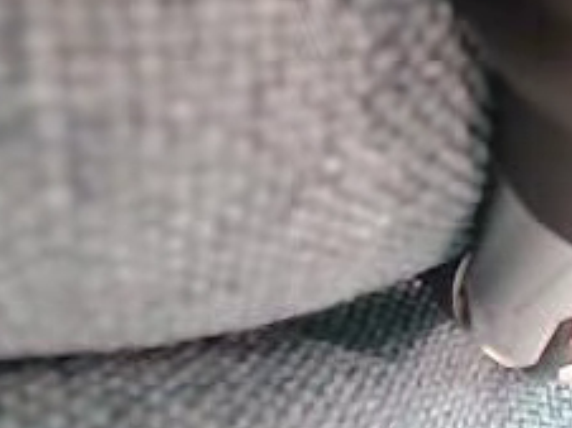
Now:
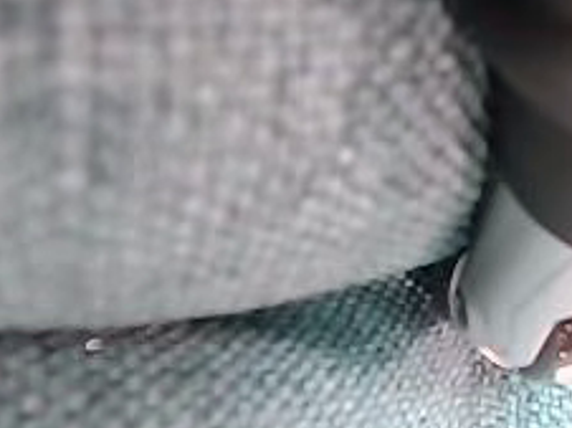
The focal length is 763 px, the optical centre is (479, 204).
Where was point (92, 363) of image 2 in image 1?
moved
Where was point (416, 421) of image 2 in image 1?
moved
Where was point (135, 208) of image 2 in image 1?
moved
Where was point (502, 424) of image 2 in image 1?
moved
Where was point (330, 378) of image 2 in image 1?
moved
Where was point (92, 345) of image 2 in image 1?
moved
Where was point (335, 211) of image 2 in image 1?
moved
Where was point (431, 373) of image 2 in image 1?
moved
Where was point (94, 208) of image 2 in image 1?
moved
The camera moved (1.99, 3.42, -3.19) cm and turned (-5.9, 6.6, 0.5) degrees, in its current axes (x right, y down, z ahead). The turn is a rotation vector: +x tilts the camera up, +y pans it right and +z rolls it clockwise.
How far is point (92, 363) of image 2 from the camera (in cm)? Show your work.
Same point in image 1: it moved, so can't triangulate
Estimated depth: about 7.2 cm
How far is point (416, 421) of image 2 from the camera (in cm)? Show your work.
Same point in image 1: it moved, so can't triangulate
Estimated depth: about 8.4 cm
